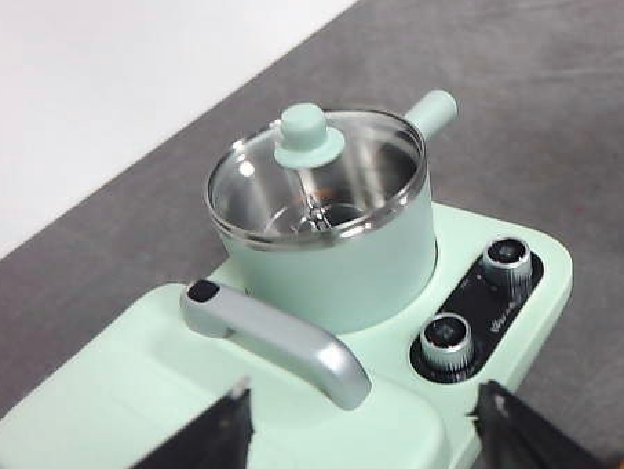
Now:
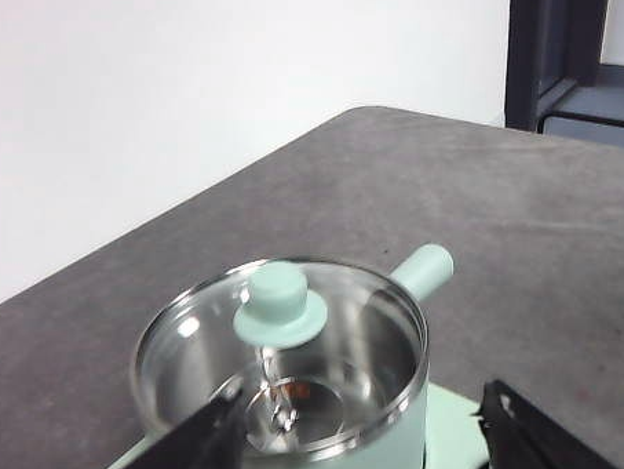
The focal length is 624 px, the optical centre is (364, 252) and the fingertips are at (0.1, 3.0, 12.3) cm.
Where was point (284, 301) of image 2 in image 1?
[309, 131]
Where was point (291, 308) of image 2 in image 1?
[314, 137]
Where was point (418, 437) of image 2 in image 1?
[426, 235]
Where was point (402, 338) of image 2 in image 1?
[407, 161]
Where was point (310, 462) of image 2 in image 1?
[339, 239]
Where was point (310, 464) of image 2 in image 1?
[339, 240]
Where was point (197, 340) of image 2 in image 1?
[255, 180]
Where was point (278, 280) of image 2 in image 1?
[303, 115]
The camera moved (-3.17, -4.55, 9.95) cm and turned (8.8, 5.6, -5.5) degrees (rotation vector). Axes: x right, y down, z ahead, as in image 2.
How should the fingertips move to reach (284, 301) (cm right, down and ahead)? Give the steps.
In image 1: (309, 131)
Lens distortion: small
With the camera's turn undone = (309, 131) rotated by (-8.8, -5.6, 5.5) degrees = (256, 220)
Shift in y = 220 − 301 = -81 px
Pixels from centre = 220 − 252 = -32 px
Depth = (focal length × move down − pixels from centre × move ahead) ÷ shift = (624 × (-4.55) − (-32) × 9.95) ÷ (-81) = (-2839.2 − (-318.4)) ÷ (-81) = -2520.8 ÷ (-81) = 31.1 cm
Right of the camera = (x − centre x) × depth ÷ focal length = (284 − 364) × 31.1 ÷ 624 = -4.0 cm
Down from the camera = (y − centre y) × depth ÷ focal length = (301 − 252) × 31.1 ÷ 624 = 2.4 cm
From the fingertips = (right, down, depth) − fingertips = (-4.0, 2.4, 31.1) − (0.1, 3.0, 12.3) = (-4.1, -0.6, 18.8) cm
If I closed now, would that point be between the fingertips? no
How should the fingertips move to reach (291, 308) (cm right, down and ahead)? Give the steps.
In image 1: (314, 137)
Lens distortion: small
With the camera's turn undone = (314, 137) rotated by (-8.8, -5.6, 5.5) degrees = (260, 226)
Shift in y = 226 − 308 = -82 px
Pixels from centre = 226 − 252 = -26 px
Depth = (focal length × move down − pixels from centre × move ahead) ÷ shift = (624 × (-4.55) − (-26) × 9.95) ÷ (-82) = (-2839.2 − (-258.7)) ÷ (-82) = -2580.5 ÷ (-82) = 31.5 cm
Right of the camera = (x − centre x) × depth ÷ focal length = (291 − 364) × 31.5 ÷ 624 = -3.7 cm
Down from the camera = (y − centre y) × depth ÷ focal length = (308 − 252) × 31.5 ÷ 624 = 2.8 cm
From the fingertips = (right, down, depth) − fingertips = (-3.7, 2.8, 31.5) − (0.1, 3.0, 12.3) = (-3.8, -0.2, 19.2) cm
If I closed now, would that point be between the fingertips? no
